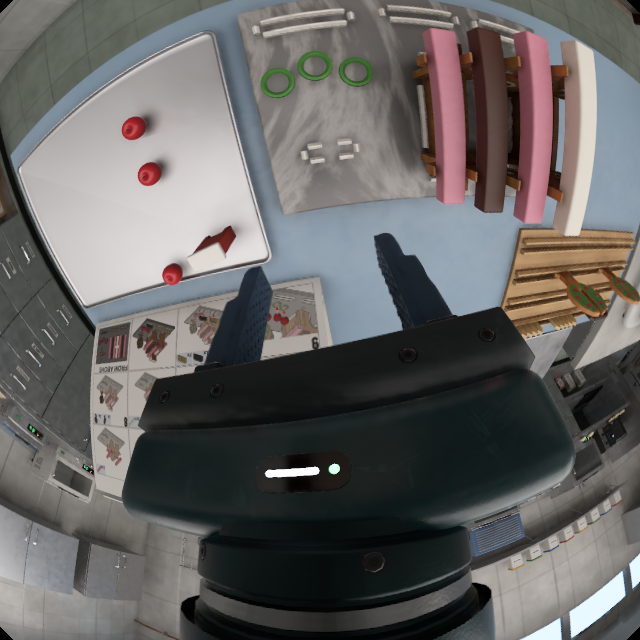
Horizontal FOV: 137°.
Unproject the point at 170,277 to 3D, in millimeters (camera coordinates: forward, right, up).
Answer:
(303, -192, 55)

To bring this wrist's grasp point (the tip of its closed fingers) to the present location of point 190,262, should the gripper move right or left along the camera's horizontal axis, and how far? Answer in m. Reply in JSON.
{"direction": "left", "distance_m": 0.136}

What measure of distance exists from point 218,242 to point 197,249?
0.034 meters

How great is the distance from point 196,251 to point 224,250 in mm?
33

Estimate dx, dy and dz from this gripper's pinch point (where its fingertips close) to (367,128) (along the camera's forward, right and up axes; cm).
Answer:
(6.2, 4.6, 15.5)

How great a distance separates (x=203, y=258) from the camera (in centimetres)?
25.2

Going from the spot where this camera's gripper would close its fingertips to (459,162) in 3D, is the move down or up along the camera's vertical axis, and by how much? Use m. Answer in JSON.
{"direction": "up", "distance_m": 0.084}

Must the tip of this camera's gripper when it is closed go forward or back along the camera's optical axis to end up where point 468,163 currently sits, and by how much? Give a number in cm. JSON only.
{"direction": "forward", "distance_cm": 2.3}

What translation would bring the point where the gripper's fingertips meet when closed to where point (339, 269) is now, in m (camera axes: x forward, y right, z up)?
(0.190, 0.025, 0.033)

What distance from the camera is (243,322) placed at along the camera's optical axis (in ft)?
0.364

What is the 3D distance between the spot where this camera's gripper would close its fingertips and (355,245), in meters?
0.183

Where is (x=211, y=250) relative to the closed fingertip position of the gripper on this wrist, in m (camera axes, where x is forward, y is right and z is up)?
(0.098, -0.109, 0.038)

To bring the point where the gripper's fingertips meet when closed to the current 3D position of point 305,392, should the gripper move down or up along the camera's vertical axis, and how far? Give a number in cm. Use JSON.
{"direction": "down", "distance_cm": 4.8}

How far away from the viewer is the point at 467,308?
15.28 inches

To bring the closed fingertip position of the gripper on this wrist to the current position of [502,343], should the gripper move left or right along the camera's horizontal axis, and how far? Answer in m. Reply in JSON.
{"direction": "right", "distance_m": 0.043}

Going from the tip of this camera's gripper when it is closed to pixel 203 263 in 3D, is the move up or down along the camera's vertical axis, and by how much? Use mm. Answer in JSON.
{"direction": "up", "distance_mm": 27}

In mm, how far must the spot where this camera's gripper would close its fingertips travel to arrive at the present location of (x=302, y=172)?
150

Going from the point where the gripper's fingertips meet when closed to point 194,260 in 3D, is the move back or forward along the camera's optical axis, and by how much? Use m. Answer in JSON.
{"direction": "forward", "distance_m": 0.104}

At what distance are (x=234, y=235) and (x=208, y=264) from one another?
0.184ft

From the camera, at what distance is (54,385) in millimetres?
1024
